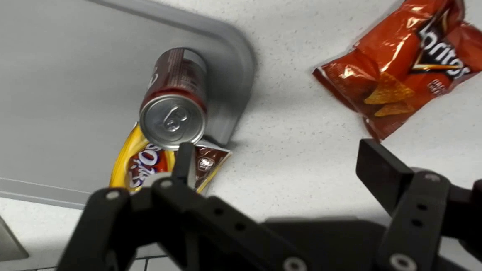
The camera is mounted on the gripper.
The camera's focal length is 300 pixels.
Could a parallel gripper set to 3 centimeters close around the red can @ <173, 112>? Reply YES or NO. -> NO
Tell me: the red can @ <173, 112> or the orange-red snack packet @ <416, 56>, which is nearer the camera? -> Between the red can @ <173, 112> and the orange-red snack packet @ <416, 56>, the one that comes first in depth is the red can.
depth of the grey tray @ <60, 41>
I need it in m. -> From where the picture was taken, the grey tray @ <60, 41> is about 0.315 meters away.
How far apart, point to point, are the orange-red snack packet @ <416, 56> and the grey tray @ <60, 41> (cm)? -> The 3D distance between the orange-red snack packet @ <416, 56> and the grey tray @ <60, 41> comes to 35.7 centimeters.
